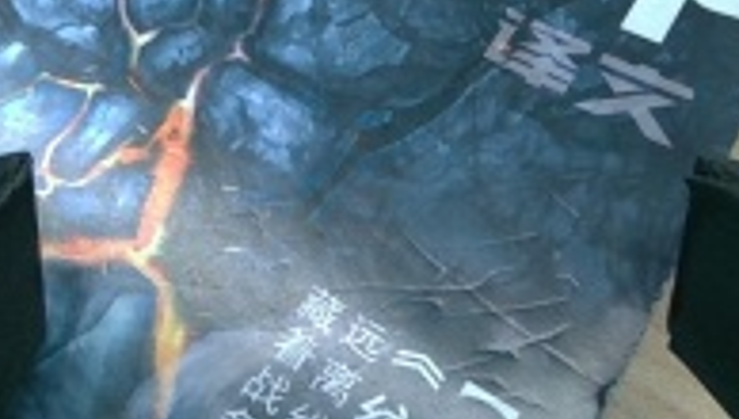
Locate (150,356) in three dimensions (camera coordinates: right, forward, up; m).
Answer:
(-0.027, 0.101, -0.018)

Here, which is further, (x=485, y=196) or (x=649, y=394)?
(x=649, y=394)

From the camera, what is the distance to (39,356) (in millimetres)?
99

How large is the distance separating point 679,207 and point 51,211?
0.268 ft

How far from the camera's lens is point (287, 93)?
11.7 centimetres

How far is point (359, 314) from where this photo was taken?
0.105 meters

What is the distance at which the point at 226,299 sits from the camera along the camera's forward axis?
0.104 meters

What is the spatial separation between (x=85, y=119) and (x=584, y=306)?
70 mm

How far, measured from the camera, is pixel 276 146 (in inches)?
4.45

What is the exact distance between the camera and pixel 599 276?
0.107m

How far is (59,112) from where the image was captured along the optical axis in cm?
11.2

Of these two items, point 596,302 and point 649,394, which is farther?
point 649,394

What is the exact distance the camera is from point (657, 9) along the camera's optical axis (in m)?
0.124

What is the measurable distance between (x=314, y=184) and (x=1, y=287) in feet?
0.152

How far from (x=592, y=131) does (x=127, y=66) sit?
6.6 centimetres

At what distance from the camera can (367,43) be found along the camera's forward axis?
4.76 inches

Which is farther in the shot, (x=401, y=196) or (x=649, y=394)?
(x=649, y=394)

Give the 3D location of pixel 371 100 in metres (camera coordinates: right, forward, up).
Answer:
(0.000, 0.117, 0.015)

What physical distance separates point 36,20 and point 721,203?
94 mm

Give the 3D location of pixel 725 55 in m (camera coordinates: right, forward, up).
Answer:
(0.050, 0.120, 0.022)
